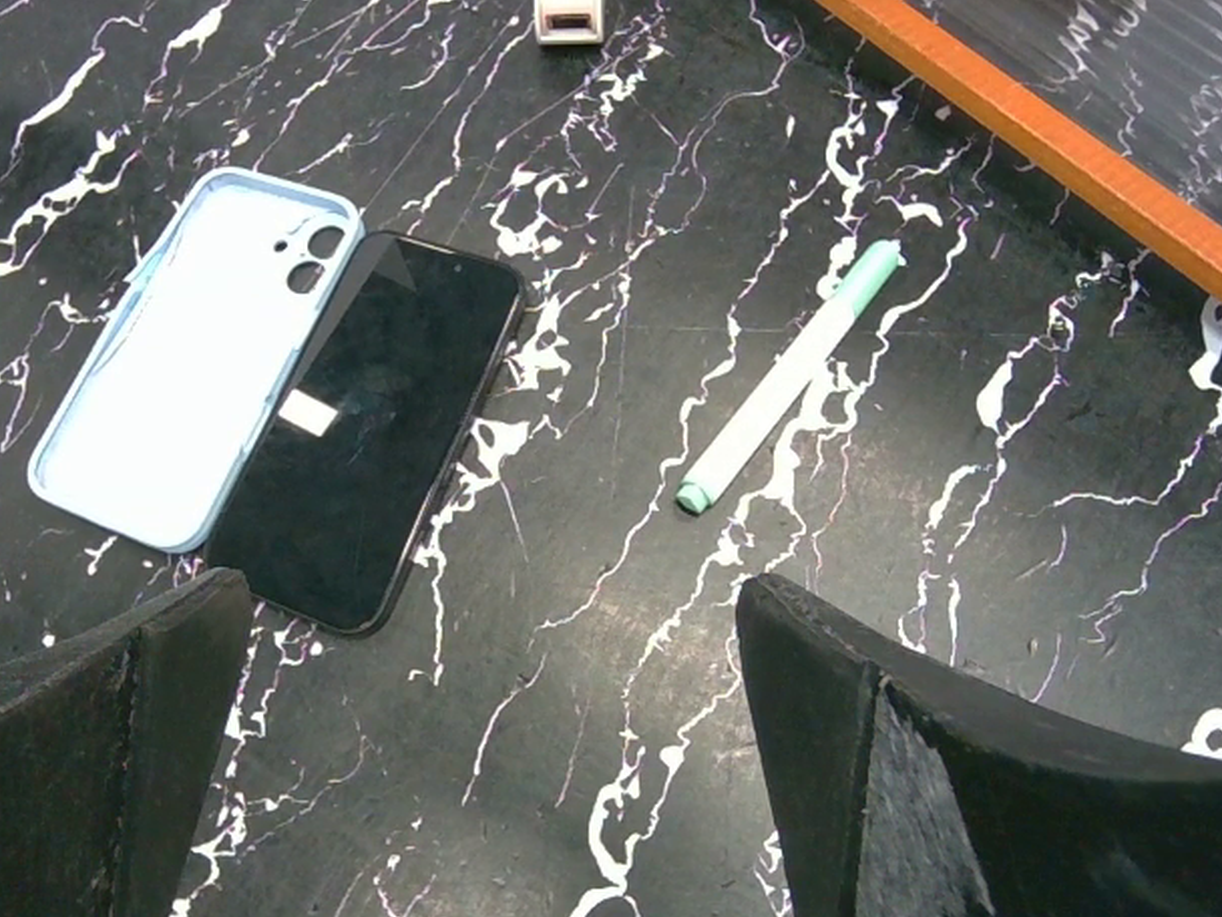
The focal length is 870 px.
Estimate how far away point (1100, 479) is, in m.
0.29
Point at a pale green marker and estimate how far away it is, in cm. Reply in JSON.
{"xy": [712, 473], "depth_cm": 29.4}
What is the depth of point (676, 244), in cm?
33.2
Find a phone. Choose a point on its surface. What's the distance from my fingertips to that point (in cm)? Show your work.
Where the fingertips would meet: pixel (488, 591), depth ≈ 14.9 cm
Phone: pixel (340, 483), depth ≈ 30.7 cm
Ahead = object depth − fingertip depth = 30.7 − 14.9 = 15.8 cm
Right of the fingertips ≈ -6.0 cm
Down from the fingertips ≈ -1.9 cm
Straight-line distance = √(ahead² + right² + down²) = √(15.8² + (-6.0)² + (-1.9)²) = 17.0 cm
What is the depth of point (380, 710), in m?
0.29
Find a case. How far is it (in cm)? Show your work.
Pixel: (161, 417)
Opposite edges: (102, 526), (289, 184)
Size in pixels = √((289 − 102)² + (526 − 184)²) = 390 px
Real size ≈ 15.3 cm
Depth = focal length × real size ÷ size in pixels = 870 × 15.3 ÷ 390 = 34.1 cm
